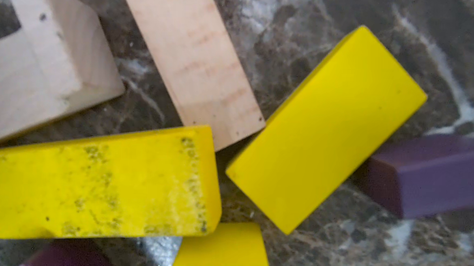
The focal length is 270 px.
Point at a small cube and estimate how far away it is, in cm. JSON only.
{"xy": [129, 185], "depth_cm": 8.2}
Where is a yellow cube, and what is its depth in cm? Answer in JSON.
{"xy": [359, 96], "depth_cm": 8.5}
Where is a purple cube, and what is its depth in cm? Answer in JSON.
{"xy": [434, 173], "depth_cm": 7.3}
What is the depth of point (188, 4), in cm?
8.3
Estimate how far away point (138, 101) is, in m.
0.103
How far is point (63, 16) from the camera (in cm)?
7.5
